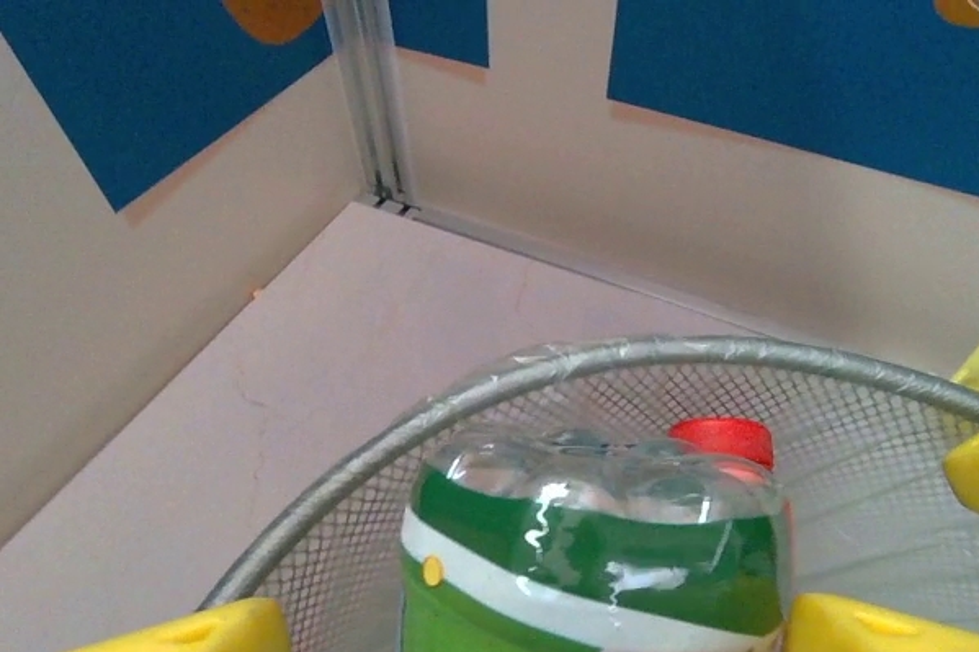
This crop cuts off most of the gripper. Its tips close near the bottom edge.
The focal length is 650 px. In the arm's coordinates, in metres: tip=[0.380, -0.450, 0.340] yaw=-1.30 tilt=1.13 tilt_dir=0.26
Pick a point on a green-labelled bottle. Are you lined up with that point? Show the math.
Green-labelled bottle: at (589, 607)
Where the gripper would land, going straight down: (534, 630)
Gap right in the picture: about 0.007 m
Gap up in the picture: about -0.002 m
Picture right, in the arm's axes = (cos(yaw), sin(yaw)) = (cos(-1.30), sin(-1.30)) = (0.267, -0.964)
Picture up, in the arm's axes = (-sin(yaw), cos(yaw)) = (0.964, 0.267)
Move = gap right * picture right + gap up * picture up = 0.007 * (0.267, -0.964) + (-0.002) * (0.964, 0.267) = (0.000, -0.007) m
New position = tip + move = (0.380, -0.450) + (0.000, -0.007) = (0.380, -0.457) m
Length of the move = sqrt(0.000^2 + (-0.007)^2) = 0.007 m
Lined up (within 0.02 m)? 0.007 < 0.02, so yes
